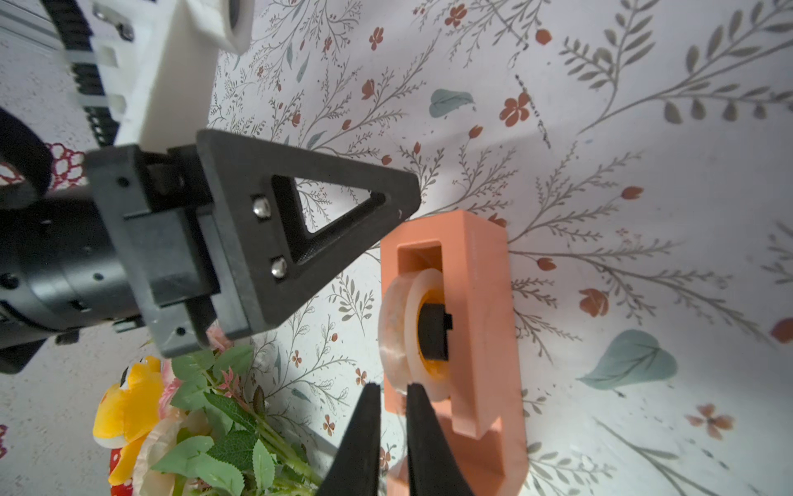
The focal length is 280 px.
[request] Is the gripper to the left of the orange dispenser in the image?
[reply] Yes
[request] In the direction the fingers point, how far is the tape roll at (416,288) ahead of the jaws? I need it in centimetres.
[reply] Along where the gripper points, the separation between its tips and the tape roll at (416,288) is 3 cm.
[request] How far above or below the gripper's pointing line does the orange dispenser sit in the in-hand camera? I need it in centimetres.
[reply] In the gripper frame, the vertical correction needed to align with the orange dispenser is 4 cm up.
